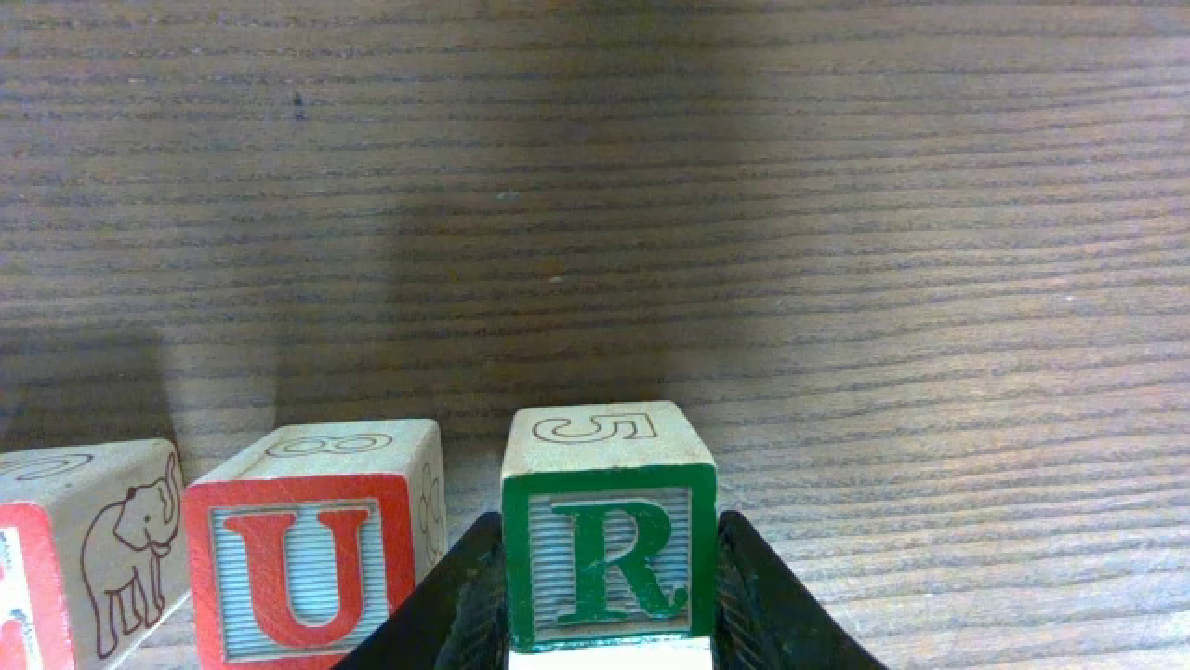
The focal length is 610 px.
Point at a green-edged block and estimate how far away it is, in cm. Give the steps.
Position in the image: (608, 464)
Opposite edges: (504, 531), (715, 520)
Apparent size = √((715 − 504)² + (531 − 520)²) = 211 px
Actual size ≈ 2.8 cm
Distance = focal length × actual size / apparent size = 610 × 2.8 / 211 = 8.1 cm
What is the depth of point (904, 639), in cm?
12.9
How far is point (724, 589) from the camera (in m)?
0.071
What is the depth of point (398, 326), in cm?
11.0
